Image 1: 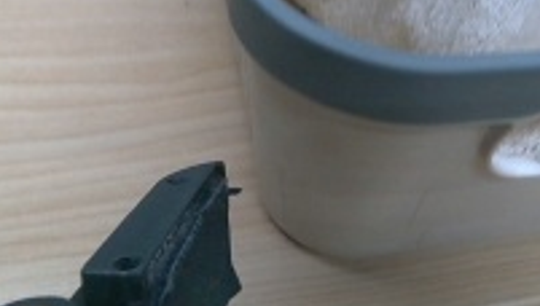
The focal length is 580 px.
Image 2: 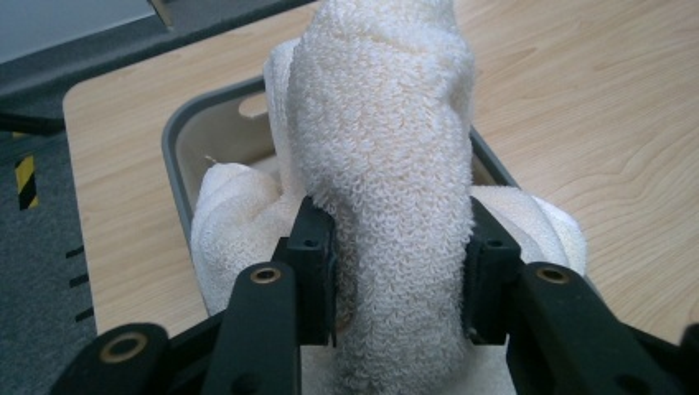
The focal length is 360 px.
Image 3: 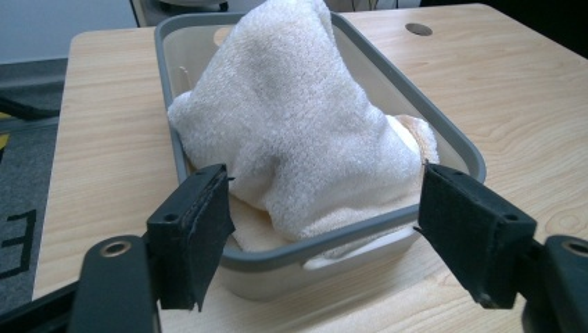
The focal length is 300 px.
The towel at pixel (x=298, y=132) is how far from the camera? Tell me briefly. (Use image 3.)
About 15.2 cm from the camera.
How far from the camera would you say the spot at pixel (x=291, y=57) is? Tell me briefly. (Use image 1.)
11.1 cm from the camera.
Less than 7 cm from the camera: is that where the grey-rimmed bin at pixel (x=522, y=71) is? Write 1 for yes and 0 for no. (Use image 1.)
0
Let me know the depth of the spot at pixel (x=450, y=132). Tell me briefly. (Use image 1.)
Somewhere near 12.1 cm.
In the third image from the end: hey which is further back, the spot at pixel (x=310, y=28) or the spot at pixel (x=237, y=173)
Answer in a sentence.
The spot at pixel (x=237, y=173) is the more distant one.
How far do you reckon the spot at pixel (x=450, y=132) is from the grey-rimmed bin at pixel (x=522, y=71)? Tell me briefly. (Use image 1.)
roughly 2.2 cm
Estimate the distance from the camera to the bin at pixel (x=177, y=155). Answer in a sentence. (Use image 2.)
It's 24.8 cm away.
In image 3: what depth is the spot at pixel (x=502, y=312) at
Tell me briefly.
Maybe 22.0 cm.
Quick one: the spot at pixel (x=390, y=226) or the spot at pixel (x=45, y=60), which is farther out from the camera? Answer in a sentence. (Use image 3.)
The spot at pixel (x=45, y=60), it's more distant.
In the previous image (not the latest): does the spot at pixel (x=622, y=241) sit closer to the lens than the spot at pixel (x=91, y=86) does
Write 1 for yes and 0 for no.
1
